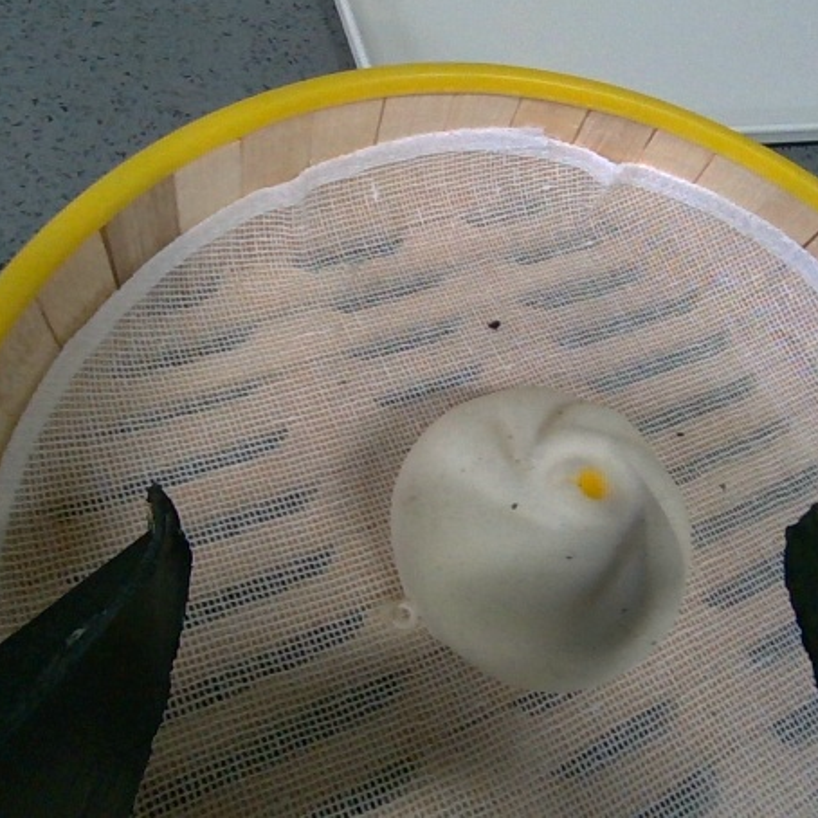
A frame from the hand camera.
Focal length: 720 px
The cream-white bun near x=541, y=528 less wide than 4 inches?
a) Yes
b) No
a
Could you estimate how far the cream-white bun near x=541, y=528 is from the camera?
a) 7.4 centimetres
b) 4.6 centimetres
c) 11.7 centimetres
c
